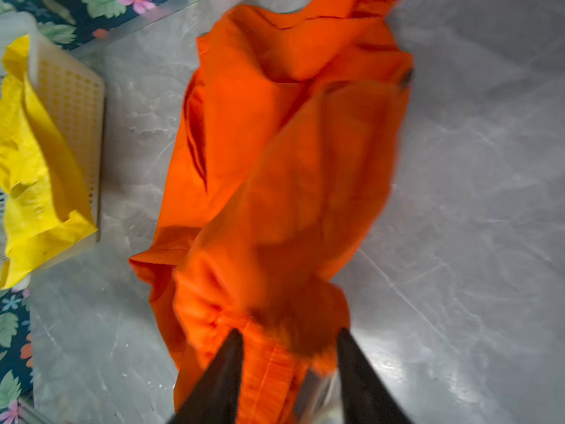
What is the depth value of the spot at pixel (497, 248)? 0.195 m
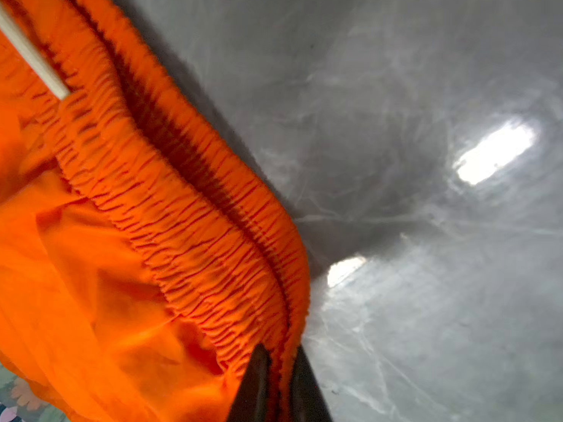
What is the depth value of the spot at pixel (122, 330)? 0.137 m
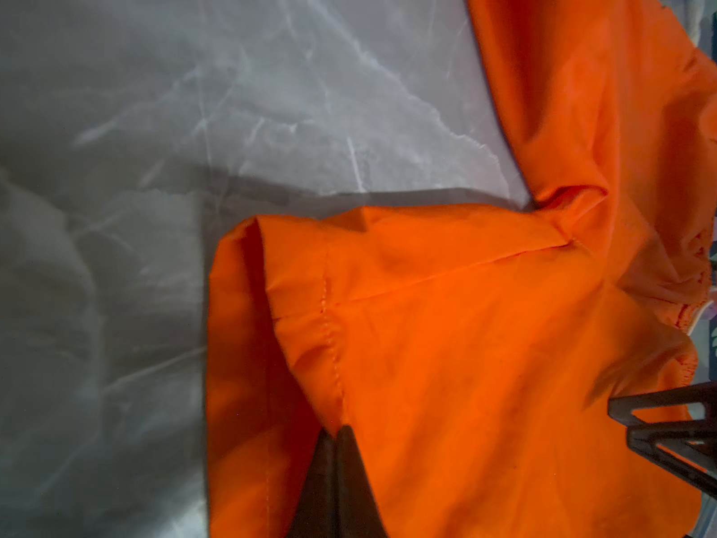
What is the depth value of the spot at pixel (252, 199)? 0.101 m
